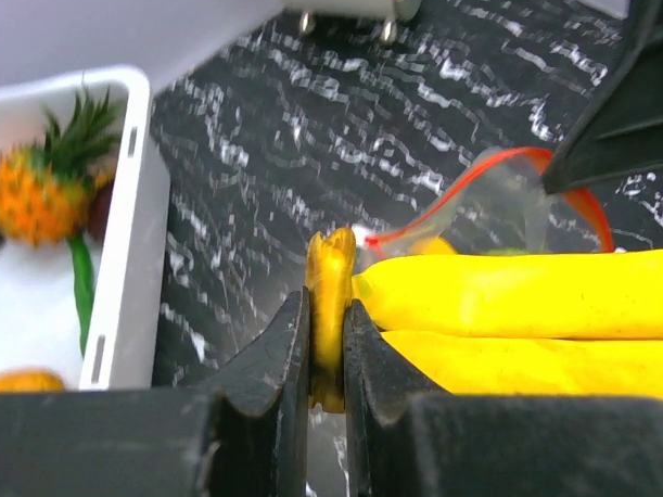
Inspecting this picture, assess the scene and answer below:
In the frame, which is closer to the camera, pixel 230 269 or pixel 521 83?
pixel 230 269

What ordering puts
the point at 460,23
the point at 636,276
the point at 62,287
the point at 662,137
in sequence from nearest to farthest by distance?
the point at 636,276
the point at 662,137
the point at 62,287
the point at 460,23

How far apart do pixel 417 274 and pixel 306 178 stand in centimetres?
41.7

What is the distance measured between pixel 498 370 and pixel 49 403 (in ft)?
0.464

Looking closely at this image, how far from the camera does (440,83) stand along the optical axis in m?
0.631

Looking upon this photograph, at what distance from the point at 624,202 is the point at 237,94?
0.510 metres

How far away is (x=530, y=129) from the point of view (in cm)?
57.9

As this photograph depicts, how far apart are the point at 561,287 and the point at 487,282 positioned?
25mm

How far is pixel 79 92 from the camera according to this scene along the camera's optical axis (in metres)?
0.487

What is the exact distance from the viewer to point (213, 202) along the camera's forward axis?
1.894ft

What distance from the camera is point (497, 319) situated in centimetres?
16.2

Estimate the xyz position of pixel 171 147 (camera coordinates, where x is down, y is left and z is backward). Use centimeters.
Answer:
(-13.6, 21.3, -62.9)

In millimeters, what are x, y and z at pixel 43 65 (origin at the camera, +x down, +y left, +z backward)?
(-228, 357, -580)

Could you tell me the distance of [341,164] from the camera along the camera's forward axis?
23.01 inches

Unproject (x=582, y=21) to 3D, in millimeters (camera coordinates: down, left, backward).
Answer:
(-324, -358, -660)

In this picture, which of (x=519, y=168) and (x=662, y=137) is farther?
(x=519, y=168)

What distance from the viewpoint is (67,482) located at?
0.100 feet

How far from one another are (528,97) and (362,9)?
248 mm

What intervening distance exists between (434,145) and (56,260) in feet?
1.566

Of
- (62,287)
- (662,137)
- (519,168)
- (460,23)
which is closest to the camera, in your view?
(662,137)

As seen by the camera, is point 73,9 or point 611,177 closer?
point 611,177

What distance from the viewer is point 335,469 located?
422 millimetres

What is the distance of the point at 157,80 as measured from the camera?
687mm
